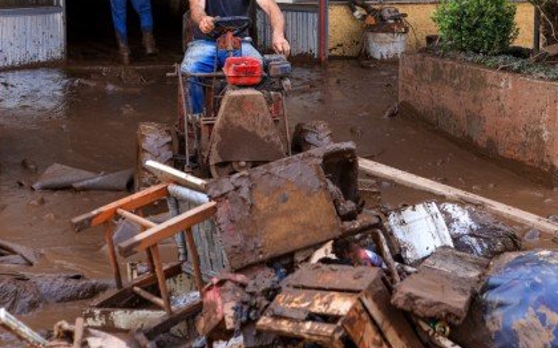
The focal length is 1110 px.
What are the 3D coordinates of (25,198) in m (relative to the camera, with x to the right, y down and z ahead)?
(-1.89, 0.18, 8.25)

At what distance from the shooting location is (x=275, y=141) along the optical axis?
6810mm

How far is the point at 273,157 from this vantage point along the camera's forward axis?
6816 millimetres

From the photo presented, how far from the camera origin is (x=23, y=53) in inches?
492

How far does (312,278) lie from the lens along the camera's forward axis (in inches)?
188

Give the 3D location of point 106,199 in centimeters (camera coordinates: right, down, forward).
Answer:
(-127, 19, 815)

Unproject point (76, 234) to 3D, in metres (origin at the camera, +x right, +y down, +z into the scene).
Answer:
(-1.36, 0.41, 7.42)

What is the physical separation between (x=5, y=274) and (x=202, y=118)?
5.61 feet

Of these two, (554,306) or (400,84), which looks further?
(400,84)

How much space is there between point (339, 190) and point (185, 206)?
2.71ft

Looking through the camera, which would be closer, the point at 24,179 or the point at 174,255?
the point at 174,255

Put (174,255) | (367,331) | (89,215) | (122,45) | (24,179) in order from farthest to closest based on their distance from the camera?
1. (122,45)
2. (24,179)
3. (174,255)
4. (89,215)
5. (367,331)

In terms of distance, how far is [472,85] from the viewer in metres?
9.49

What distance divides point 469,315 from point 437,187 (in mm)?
1498

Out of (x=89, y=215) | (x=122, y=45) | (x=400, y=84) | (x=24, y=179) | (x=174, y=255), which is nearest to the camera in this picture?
(x=89, y=215)

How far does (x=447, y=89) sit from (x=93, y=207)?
357 centimetres

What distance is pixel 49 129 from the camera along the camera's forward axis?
10.1 metres

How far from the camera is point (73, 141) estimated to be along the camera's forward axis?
32.2 ft

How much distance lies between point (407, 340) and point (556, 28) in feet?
18.0

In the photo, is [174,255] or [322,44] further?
[322,44]

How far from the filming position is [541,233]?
6.88 metres

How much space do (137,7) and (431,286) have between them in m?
9.09

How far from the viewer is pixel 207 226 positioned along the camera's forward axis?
18.1 ft
